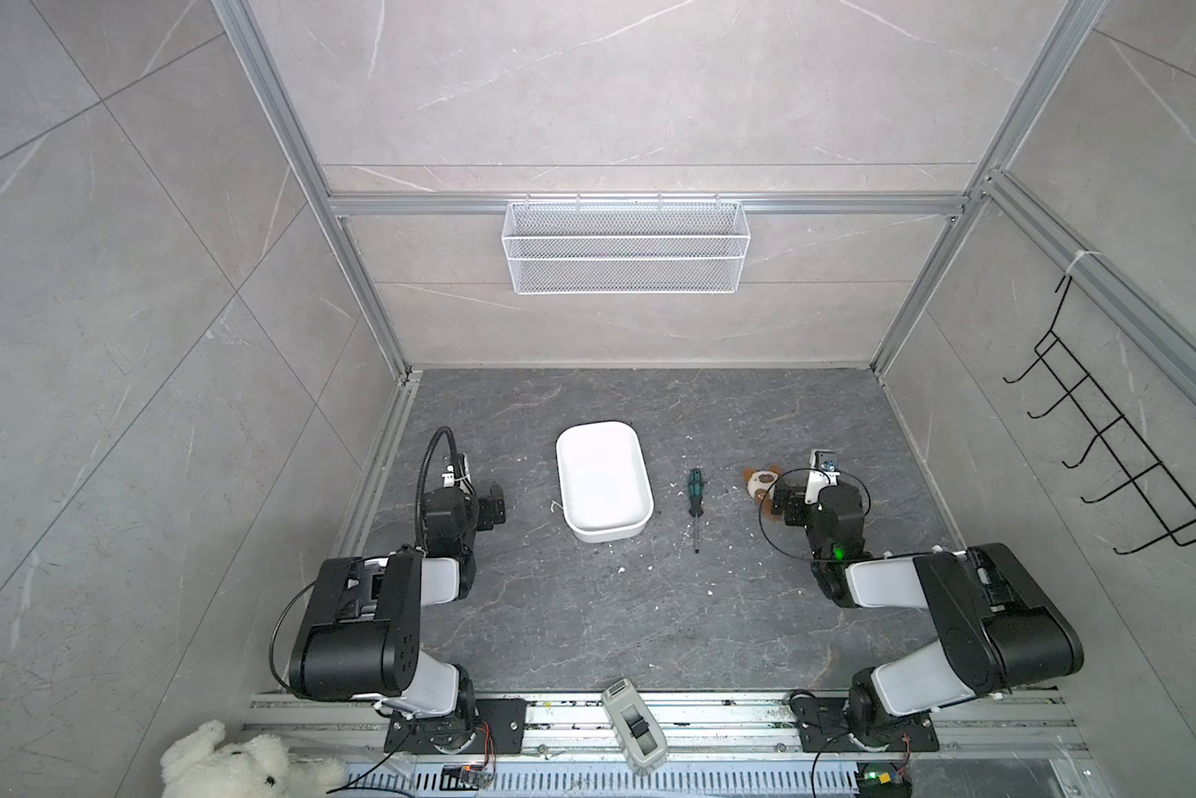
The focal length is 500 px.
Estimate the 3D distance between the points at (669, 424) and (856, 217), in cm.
55.1
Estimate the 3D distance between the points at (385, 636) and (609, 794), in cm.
46.2
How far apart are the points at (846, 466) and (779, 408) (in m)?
0.19
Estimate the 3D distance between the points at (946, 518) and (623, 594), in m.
0.69
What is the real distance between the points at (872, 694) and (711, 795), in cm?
26.6
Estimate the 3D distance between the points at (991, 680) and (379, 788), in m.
0.77
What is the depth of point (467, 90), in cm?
79.6
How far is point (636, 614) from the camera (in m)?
0.86
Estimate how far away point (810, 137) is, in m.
0.86
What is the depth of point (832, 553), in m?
0.73
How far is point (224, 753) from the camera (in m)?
0.57
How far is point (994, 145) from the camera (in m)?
0.86
